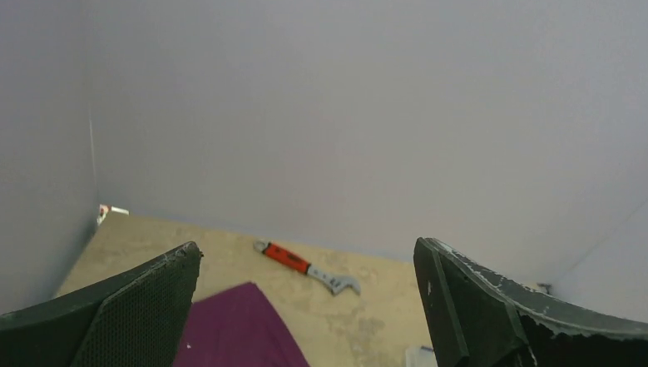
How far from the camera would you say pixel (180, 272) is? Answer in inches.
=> 4.8 inches.
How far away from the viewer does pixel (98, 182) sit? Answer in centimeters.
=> 72.8 centimeters.
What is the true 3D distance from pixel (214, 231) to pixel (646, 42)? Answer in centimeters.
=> 88.5 centimeters.
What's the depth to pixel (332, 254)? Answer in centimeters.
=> 85.2 centimeters.
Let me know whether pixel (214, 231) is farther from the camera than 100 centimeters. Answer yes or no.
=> No.
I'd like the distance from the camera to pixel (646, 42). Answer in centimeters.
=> 58.1 centimeters.
